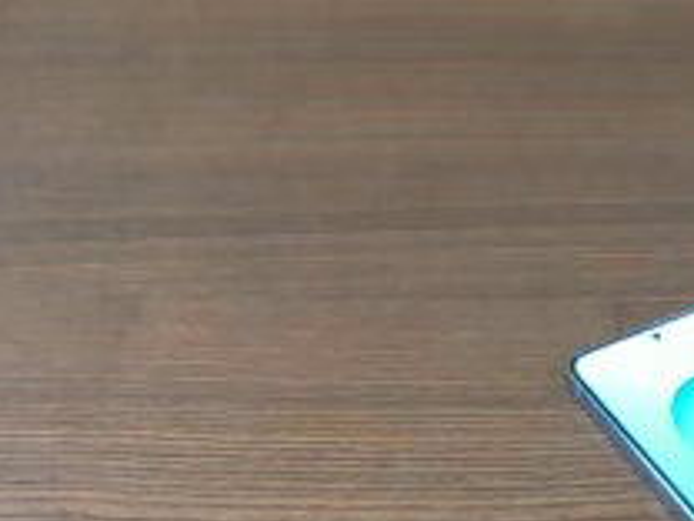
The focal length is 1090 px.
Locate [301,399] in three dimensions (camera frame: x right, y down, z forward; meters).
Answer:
(-0.013, 0.042, 0.345)

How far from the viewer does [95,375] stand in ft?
1.168

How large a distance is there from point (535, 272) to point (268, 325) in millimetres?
98

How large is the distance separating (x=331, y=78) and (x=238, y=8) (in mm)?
92

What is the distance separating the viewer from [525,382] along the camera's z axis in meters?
0.349

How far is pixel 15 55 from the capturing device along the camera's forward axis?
1.737ft

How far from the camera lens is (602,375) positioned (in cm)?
34.2

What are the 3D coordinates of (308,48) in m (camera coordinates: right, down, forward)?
(-0.018, -0.105, 0.535)

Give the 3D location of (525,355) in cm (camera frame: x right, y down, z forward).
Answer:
(6.0, 3.1, 35.8)

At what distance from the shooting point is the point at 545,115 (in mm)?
482

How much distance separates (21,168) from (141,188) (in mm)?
52

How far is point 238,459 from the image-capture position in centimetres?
32.8

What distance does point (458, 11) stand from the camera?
1.857ft

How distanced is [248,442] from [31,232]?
13.8cm

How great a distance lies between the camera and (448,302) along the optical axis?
38.0cm

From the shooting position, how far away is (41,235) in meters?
0.415

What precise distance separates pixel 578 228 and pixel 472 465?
4.98 inches

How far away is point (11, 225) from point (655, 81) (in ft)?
0.963
